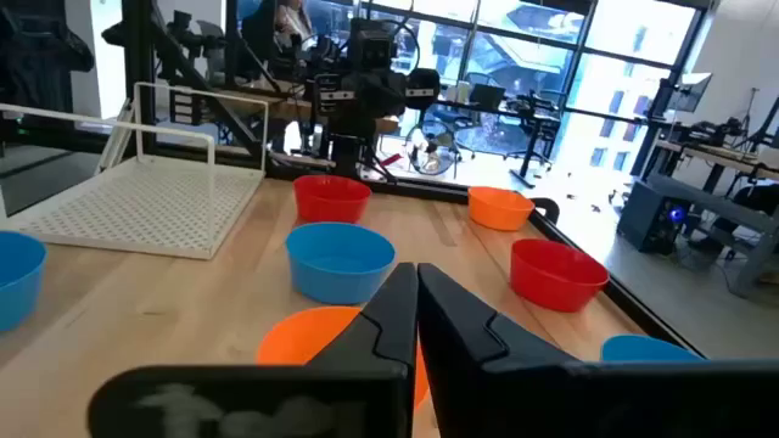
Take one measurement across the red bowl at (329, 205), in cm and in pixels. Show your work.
Physical size ≈ 10.9 cm
Edges: (296, 198), (368, 198)
Apparent size = 368 - 296 = 72 px
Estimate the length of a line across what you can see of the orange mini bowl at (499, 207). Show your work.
Physical size ≈ 10.4 cm
Edges: (468, 204), (528, 215)
Apparent size = sqrt((528 - 468)^2 + (215 - 204)^2) = 61 px
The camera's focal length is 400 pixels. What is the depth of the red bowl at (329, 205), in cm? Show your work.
Distance = focal length * physical size / apparent size = 400 * 10.9 / 72 = 60.6 cm
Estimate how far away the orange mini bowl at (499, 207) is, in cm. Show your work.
Distance = focal length * physical size / apparent size = 400 * 10.4 / 61 = 68.2 cm
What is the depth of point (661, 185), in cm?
339.0
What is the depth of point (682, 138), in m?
3.521
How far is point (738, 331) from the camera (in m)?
2.315
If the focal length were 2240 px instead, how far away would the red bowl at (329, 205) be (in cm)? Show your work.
Distance = focal length * physical size / apparent size = 2240 * 10.9 / 72 = 339.1 cm
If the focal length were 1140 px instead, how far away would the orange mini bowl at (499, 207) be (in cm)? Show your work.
Distance = focal length * physical size / apparent size = 1140 * 10.4 / 61 = 194.4 cm
